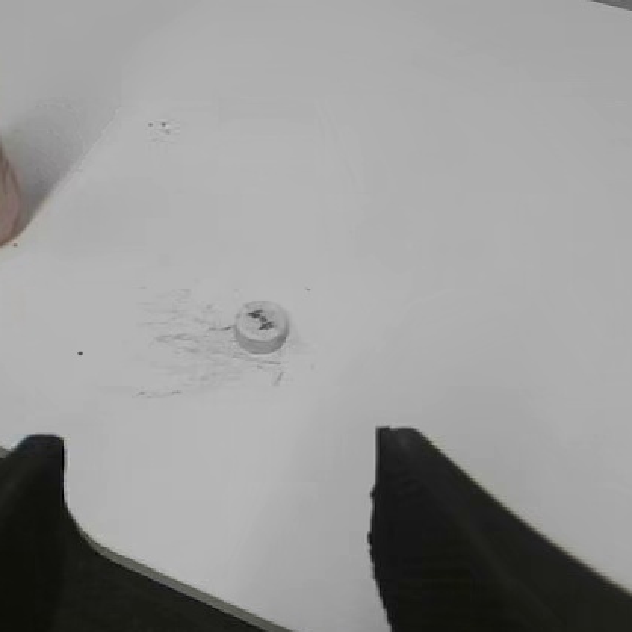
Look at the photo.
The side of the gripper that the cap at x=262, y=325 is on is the right.
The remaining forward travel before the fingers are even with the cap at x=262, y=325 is 27.5 cm.
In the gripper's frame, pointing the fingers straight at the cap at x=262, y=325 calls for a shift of 2.6 cm to the right and 9.3 cm down.
